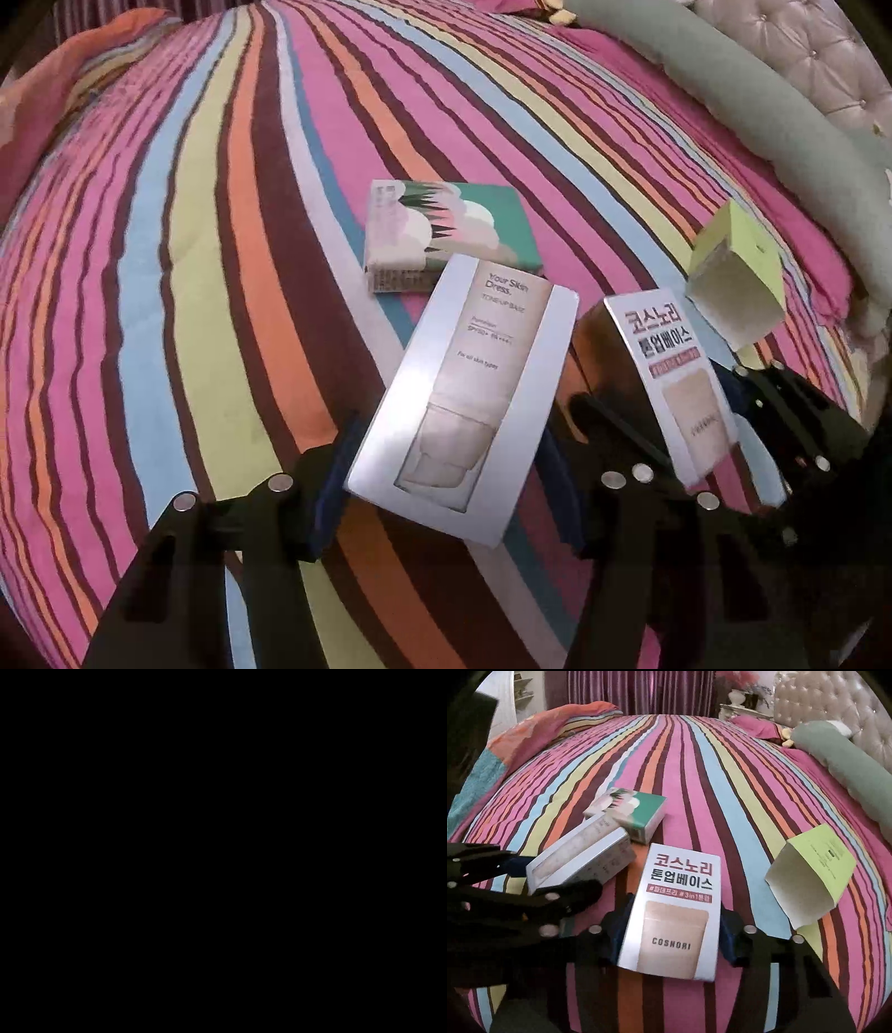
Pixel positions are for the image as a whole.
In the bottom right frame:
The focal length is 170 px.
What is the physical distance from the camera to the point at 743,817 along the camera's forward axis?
0.18 m

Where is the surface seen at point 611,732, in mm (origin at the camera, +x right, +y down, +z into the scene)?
(-215, -423, 460)

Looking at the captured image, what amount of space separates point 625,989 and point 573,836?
11.1 centimetres

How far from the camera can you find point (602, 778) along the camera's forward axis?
228mm

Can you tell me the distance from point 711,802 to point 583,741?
0.49m

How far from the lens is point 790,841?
0.09m

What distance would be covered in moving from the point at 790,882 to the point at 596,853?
13.5cm

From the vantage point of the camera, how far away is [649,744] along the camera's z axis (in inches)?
13.50

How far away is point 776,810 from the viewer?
20.3cm

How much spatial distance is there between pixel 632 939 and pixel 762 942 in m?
0.06

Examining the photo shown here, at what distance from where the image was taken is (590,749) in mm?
335

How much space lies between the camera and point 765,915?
112 millimetres

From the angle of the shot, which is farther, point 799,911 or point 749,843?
point 749,843

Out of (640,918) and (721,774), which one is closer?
(640,918)

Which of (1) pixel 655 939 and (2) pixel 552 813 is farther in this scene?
(2) pixel 552 813

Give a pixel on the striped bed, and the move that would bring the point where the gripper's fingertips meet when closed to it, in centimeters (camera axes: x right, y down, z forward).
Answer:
[697,782], offset (3.4, -13.6, 9.6)

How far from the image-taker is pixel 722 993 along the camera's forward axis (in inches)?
3.10

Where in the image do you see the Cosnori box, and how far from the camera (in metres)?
(672,913), 0.082 metres

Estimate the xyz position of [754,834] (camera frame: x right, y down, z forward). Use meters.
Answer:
(0.087, -0.020, 0.166)
